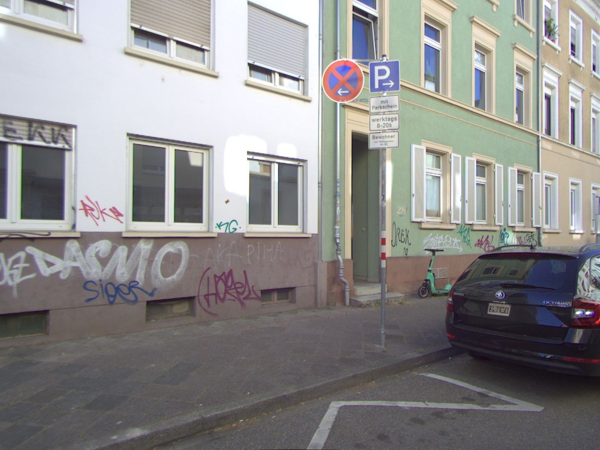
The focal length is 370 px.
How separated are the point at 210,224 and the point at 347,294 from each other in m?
3.32

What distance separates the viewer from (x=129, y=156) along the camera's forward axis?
5.65 meters

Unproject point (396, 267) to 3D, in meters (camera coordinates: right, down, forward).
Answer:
(2.33, 1.00, 8.91)

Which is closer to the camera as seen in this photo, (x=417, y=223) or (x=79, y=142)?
(x=79, y=142)

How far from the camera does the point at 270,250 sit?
6.93 metres

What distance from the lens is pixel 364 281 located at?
30.2ft

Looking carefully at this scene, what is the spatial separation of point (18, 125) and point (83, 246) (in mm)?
1687

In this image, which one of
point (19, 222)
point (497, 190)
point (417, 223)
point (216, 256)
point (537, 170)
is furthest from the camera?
point (537, 170)

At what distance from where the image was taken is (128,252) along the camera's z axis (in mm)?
5476

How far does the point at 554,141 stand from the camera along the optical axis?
14.4 m

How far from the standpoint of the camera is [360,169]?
31.3 feet

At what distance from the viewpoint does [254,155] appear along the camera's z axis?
6.84 metres

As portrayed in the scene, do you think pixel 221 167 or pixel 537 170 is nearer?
pixel 221 167

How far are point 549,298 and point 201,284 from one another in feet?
15.6

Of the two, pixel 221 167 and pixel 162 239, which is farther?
pixel 221 167

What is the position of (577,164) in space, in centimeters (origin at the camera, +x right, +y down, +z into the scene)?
(1186, -251, 1585)

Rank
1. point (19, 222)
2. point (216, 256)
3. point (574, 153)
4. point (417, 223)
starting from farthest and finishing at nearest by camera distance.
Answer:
point (574, 153) → point (417, 223) → point (216, 256) → point (19, 222)

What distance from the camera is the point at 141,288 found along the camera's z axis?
18.2ft

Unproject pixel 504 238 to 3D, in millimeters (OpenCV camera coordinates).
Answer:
(6741, 420, 12153)

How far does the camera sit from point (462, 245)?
10696mm

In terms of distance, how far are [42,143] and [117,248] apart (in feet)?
5.36

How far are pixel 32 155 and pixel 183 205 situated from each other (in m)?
3.52

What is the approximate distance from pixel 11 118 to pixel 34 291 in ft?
7.11
